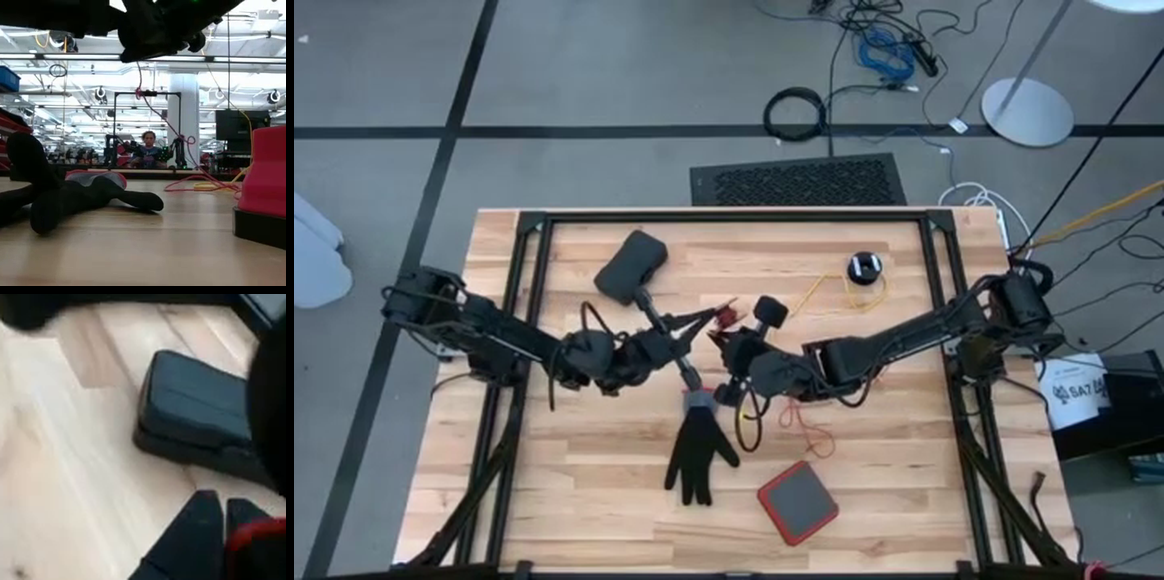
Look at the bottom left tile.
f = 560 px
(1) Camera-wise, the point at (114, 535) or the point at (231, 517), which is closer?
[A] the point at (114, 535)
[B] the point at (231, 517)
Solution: [B]
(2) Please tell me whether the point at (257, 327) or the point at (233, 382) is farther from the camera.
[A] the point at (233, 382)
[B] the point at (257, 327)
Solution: [B]
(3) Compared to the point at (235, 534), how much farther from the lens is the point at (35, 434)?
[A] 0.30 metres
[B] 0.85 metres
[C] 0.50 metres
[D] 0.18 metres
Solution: [A]
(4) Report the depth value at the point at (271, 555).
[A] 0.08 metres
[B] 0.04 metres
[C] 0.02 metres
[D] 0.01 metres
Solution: [A]
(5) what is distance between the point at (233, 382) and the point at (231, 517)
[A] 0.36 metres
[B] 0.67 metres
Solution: [A]
